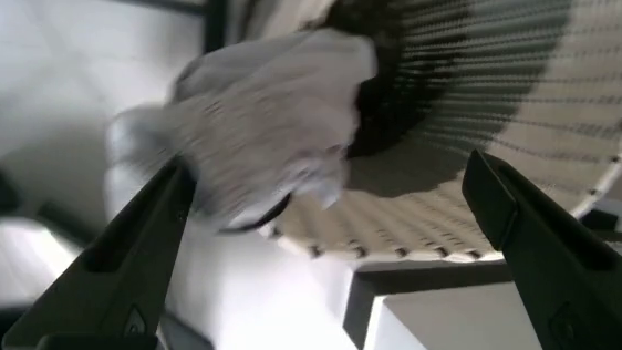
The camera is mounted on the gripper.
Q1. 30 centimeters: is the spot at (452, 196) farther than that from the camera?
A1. Yes

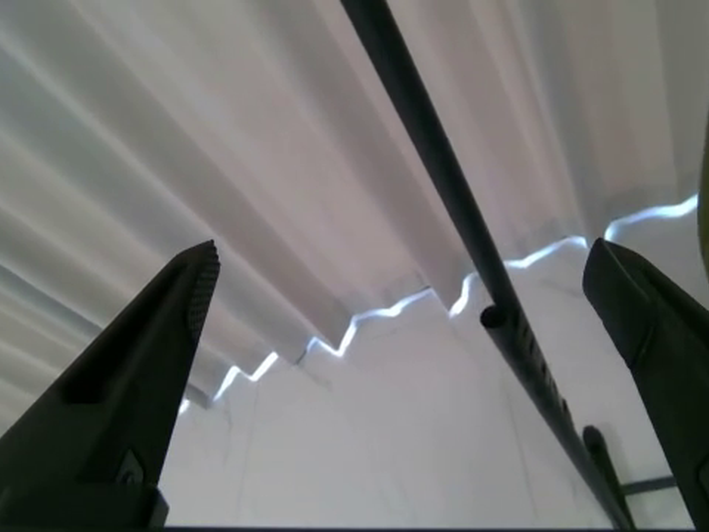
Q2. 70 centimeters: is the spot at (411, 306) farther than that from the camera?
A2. Yes

